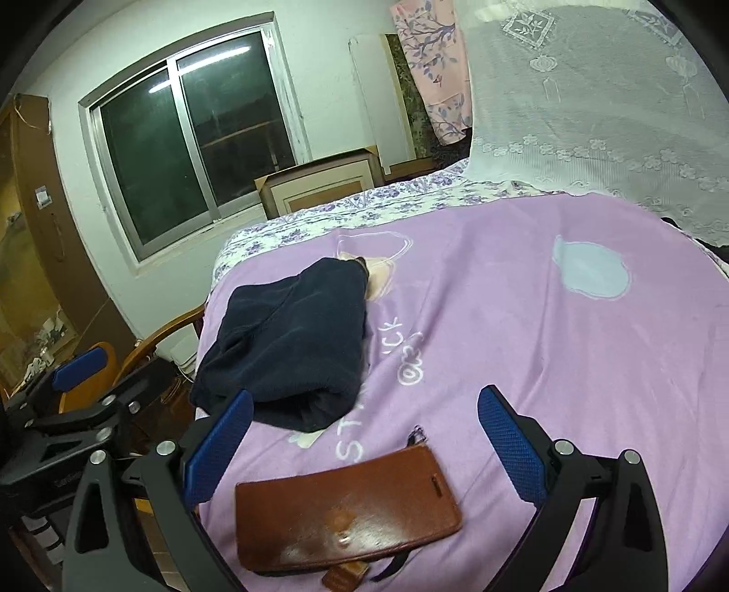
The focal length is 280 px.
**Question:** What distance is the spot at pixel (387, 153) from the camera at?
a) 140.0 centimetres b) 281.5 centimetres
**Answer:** a

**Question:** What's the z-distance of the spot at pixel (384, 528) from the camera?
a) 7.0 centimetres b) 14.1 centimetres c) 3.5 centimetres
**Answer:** b

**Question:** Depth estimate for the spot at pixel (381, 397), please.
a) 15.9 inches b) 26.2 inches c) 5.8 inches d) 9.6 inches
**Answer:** d

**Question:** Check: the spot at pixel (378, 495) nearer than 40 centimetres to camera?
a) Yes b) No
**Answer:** a

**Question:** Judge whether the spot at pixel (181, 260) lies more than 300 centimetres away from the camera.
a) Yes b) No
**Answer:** b

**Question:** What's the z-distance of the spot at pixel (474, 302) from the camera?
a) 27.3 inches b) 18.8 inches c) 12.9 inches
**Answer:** c

